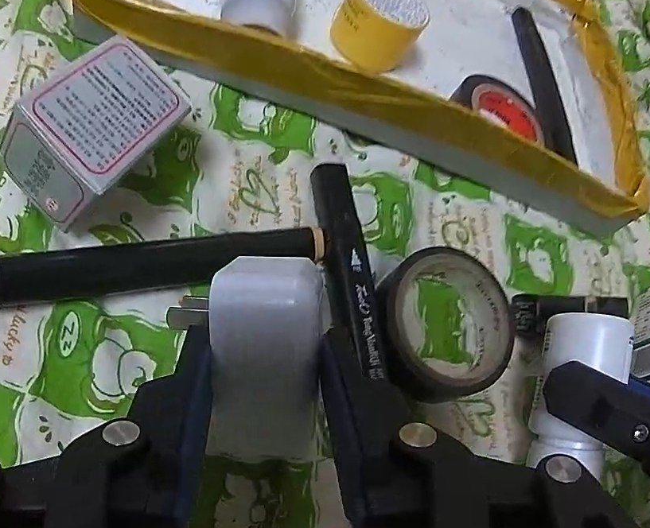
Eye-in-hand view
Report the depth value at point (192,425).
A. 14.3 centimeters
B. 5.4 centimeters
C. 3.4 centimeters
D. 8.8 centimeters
D
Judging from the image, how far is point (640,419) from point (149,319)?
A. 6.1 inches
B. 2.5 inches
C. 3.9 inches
A
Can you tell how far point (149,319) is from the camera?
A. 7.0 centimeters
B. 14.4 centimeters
B
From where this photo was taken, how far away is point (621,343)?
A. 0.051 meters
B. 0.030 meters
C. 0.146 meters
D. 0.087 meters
C
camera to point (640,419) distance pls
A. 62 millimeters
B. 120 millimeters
B
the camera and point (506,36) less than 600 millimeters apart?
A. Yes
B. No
A
